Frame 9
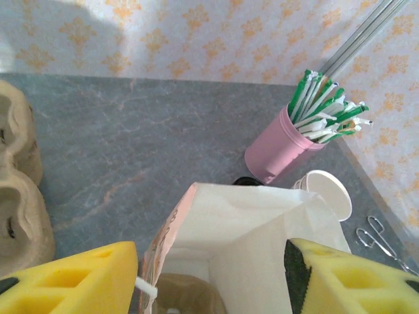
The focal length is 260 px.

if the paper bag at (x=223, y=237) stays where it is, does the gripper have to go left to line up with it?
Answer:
no
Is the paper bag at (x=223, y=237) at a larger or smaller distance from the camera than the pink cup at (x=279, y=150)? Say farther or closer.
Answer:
closer
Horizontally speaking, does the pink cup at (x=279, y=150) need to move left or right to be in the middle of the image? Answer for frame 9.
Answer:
left
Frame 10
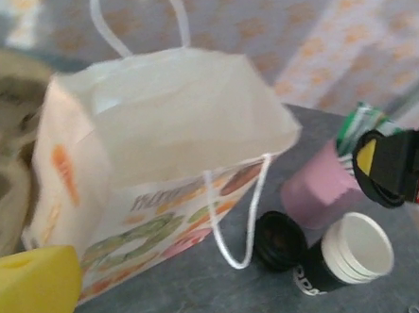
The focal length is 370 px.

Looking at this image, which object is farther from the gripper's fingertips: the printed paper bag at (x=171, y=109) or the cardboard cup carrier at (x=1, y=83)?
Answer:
the cardboard cup carrier
